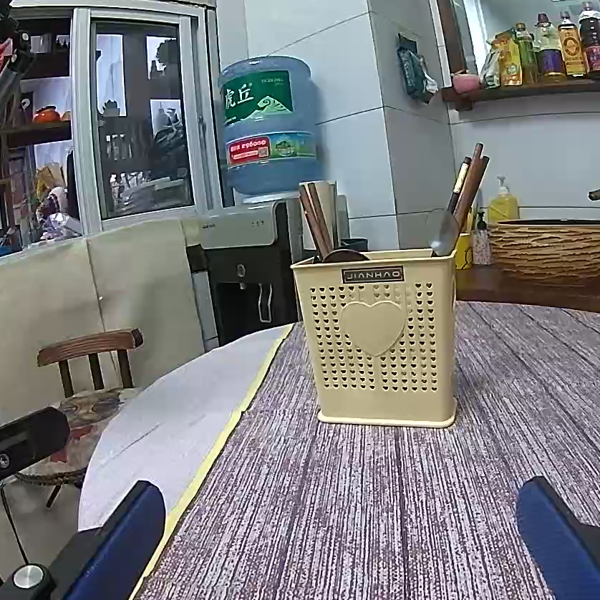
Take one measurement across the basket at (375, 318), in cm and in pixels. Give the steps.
Actual span: about 13.0 cm
Opposite edges: (308, 342), (453, 337)
Span in pixels = sqrt((453 - 308)^2 + (342 - 337)^2) = 145 px
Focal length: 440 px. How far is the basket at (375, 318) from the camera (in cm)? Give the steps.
Depth = focal length * actual span / span in pixels = 440 * 13.0 / 145 = 39.4 cm
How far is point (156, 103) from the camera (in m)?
1.097
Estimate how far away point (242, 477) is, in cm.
34.5
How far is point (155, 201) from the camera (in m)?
1.148
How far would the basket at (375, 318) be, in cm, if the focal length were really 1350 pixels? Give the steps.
Depth = focal length * actual span / span in pixels = 1350 * 13.0 / 145 = 121.0 cm
